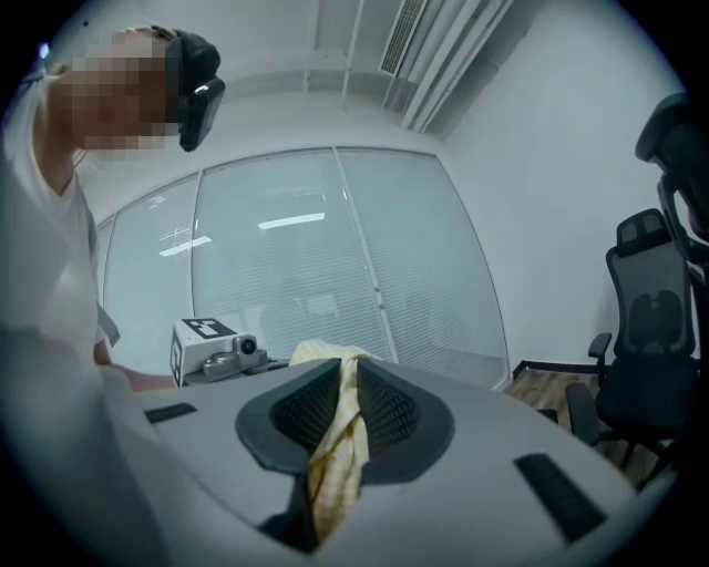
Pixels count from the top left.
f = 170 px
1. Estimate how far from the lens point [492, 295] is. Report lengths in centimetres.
Approx. 121.7cm
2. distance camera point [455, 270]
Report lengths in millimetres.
Approx. 1174mm
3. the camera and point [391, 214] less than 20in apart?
No
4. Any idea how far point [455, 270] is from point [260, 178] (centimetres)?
Approx. 162.2cm
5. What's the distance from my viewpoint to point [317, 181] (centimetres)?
Approx. 110.5cm
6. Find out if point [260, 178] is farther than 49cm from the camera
Yes
